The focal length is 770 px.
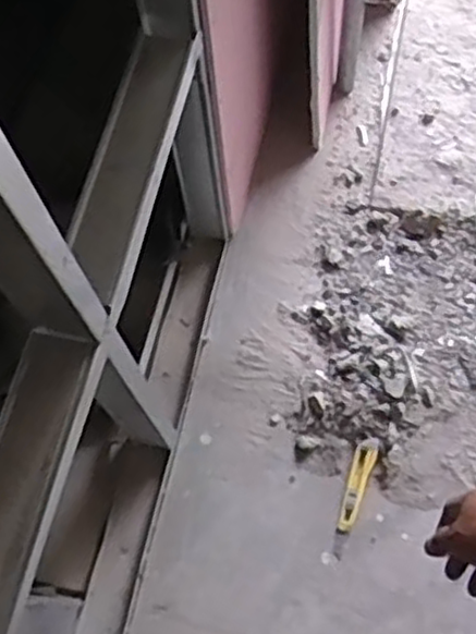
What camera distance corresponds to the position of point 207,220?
1398 mm

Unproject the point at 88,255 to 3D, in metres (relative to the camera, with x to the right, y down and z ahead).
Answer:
(-0.162, -0.068, 0.837)

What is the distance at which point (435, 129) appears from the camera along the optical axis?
1.524 metres

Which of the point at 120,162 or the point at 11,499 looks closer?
the point at 11,499

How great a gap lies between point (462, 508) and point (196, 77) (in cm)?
62.9

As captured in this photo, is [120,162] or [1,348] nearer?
[120,162]

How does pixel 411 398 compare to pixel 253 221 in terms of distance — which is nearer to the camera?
pixel 411 398

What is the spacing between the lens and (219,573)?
128.2 cm

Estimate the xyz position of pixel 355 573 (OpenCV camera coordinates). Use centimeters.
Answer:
(18.9, 40.6, 128.4)

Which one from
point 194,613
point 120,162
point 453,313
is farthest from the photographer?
point 453,313

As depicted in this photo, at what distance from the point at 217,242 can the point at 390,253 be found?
0.331 meters

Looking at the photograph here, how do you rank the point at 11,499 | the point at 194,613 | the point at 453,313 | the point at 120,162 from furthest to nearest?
the point at 453,313
the point at 194,613
the point at 120,162
the point at 11,499

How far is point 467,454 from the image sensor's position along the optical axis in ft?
4.357

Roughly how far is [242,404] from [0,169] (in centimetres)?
93.3

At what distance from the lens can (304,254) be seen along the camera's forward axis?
146.6cm

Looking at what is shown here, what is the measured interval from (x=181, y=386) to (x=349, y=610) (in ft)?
1.486

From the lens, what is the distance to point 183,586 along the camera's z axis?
1.274m

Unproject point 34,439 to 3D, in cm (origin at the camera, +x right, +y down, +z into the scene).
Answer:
(-19.8, 11.7, 77.2)

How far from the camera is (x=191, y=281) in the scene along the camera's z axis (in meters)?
1.442

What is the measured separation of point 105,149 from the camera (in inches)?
33.38

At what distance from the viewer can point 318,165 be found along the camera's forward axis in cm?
153.2

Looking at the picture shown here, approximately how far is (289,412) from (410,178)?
519mm

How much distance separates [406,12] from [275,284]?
720 mm
